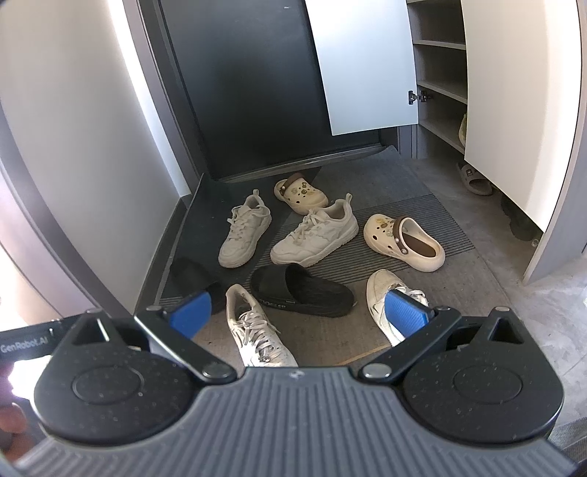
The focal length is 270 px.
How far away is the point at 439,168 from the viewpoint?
1.029m

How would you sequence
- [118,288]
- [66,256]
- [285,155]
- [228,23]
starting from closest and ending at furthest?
[66,256] → [118,288] → [228,23] → [285,155]

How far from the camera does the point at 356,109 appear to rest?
0.994 metres

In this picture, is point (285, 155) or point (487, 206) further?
point (285, 155)

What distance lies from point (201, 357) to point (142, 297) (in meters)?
0.834

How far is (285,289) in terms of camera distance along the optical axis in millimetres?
651

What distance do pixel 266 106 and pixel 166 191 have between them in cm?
58.2

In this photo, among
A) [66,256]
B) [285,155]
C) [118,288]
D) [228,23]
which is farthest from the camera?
[285,155]

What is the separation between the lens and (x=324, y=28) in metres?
0.788

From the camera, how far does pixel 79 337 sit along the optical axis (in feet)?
0.199

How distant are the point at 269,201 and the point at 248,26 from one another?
77.9 cm

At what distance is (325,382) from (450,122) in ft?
3.860

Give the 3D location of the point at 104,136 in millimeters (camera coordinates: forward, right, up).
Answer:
(664, -613, 299)

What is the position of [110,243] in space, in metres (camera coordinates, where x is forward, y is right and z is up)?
(0.649, -0.538, -0.036)

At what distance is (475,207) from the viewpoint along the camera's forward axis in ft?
2.665

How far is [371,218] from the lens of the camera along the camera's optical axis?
0.780 meters

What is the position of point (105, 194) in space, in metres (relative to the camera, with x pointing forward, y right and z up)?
(0.655, -0.569, 0.109)

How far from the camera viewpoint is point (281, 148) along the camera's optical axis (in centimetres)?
127.4

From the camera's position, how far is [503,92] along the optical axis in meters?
0.457

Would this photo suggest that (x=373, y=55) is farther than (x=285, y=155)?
No

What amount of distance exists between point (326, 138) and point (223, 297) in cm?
89.5

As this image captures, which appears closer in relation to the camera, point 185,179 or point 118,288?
point 118,288

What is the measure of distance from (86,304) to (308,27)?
4.207ft
